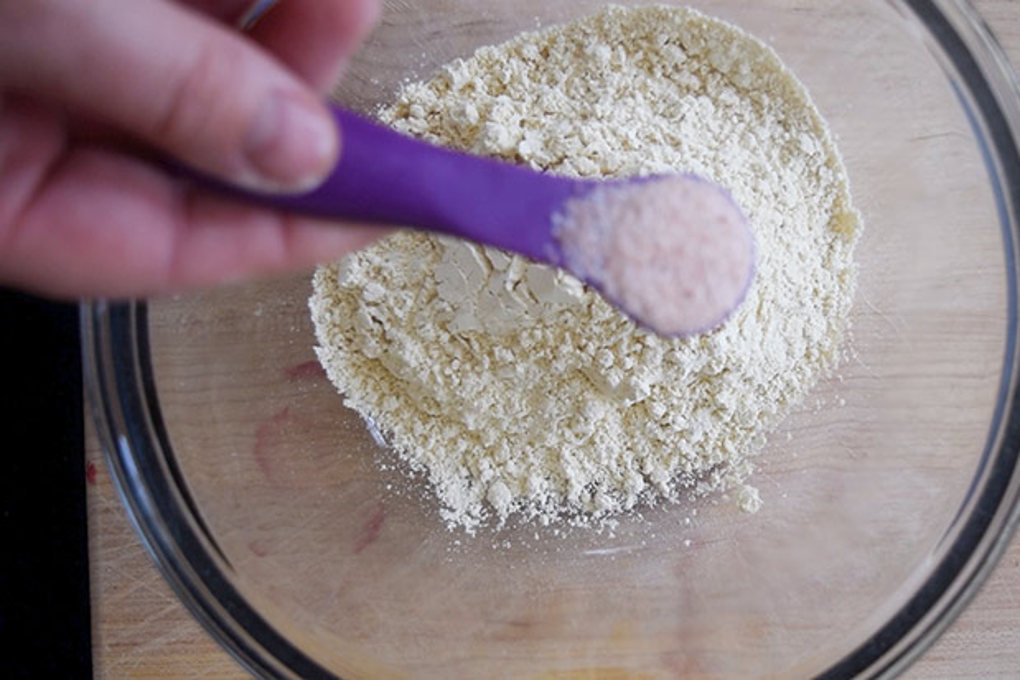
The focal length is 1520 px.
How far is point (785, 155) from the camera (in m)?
0.26
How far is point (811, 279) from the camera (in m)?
0.26
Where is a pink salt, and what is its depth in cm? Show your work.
Location: (661, 251)
Edge pixels: (557, 218), (750, 279)
Span in pixels = sqrt((750 - 557)^2 + (279 - 218)^2) = 202 px
Actual span ≈ 3.1 cm
Distance from the camera = focal length * actual span / span in pixels = 1520 * 3.1 / 202 = 23.3 cm
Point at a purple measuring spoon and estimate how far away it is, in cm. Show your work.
Location: (547, 219)
Edge pixels: (201, 180), (750, 269)
Span in pixels = sqrt((750 - 201)^2 + (269 - 180)^2) = 556 px
Actual span ≈ 8.3 cm
Distance from the camera = focal length * actual span / span in pixels = 1520 * 8.3 / 556 = 22.7 cm
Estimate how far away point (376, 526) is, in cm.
26.4
